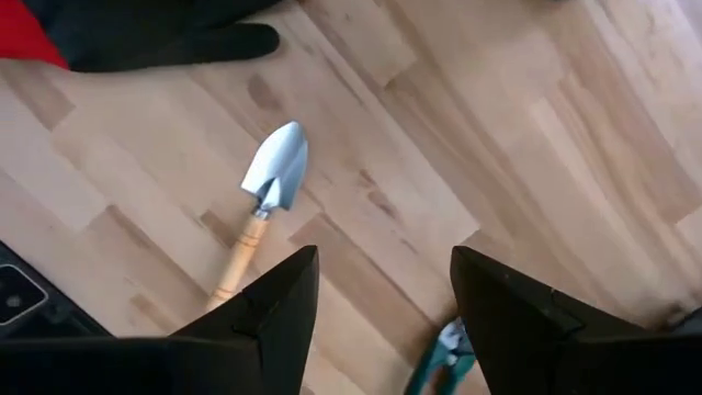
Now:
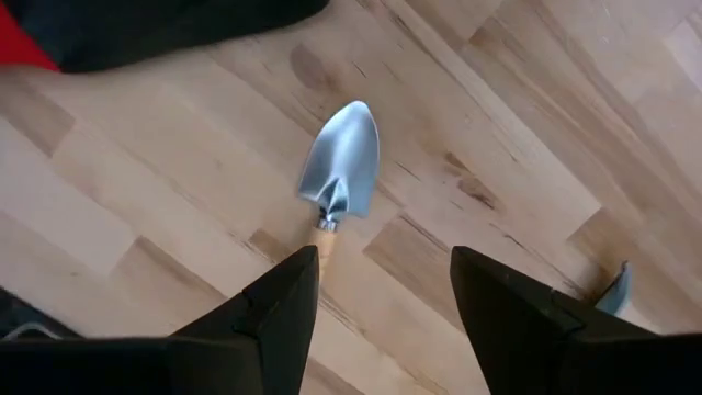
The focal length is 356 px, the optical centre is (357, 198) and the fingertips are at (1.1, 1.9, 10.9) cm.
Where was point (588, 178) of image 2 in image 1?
[470, 204]
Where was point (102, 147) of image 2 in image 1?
[92, 130]
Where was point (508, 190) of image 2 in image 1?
[406, 205]
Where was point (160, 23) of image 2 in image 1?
[153, 45]
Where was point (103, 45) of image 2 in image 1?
[106, 55]
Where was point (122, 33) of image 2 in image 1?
[122, 48]
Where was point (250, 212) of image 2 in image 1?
[202, 196]
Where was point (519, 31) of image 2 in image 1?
[422, 85]
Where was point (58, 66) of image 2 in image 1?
[69, 65]
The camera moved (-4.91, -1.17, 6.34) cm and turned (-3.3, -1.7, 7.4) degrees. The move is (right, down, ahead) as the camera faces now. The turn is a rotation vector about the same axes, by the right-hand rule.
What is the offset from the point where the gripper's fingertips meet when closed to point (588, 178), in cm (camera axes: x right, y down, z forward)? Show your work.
Same point in image 1: (470, 204)
Lens distortion: small
With the camera's turn undone = (470, 204) rotated by (3.3, 1.7, -7.4) degrees = (480, 168)
Parallax in x = 480 - 588 = -108 px
Pixels from centre = 480 - 357 = 123 px
Depth = (focal length * move right - pixels from centre * move ahead) / parallax = (356 * (-4.91) - 123 * 6.34) / (-108) = (-1747.96 - 779.82) / (-108) = -2527.78 / (-108) = 23.4 cm
Right of the camera ~ 15.4 cm
Down from the camera ~ -1.4 cm
Offset = (right, down, depth) - fingertips = (15.4, -1.4, 23.4) - (1.1, 1.9, 10.9) = (14.3, -3.3, 12.5) cm
Is that point where the fingertips would close? no
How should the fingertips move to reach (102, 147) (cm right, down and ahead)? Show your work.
Same point in image 1: (92, 130)
Lens distortion: small
With the camera's turn undone = (92, 130) rotated by (3.3, 1.7, -7.4) degrees = (98, 144)
Parallax in x = 98 - 102 = -4 px, too small to triangulate
Depth by eye ~ 22.0 cm
Right of the camera ~ -16.0 cm
Down from the camera ~ -3.2 cm
Offset = (right, down, depth) - fingertips = (-16.0, -3.2, 22.0) - (1.1, 1.9, 10.9) = (-17.1, -5.1, 11.1) cm
Is that point where the fingertips would close? no
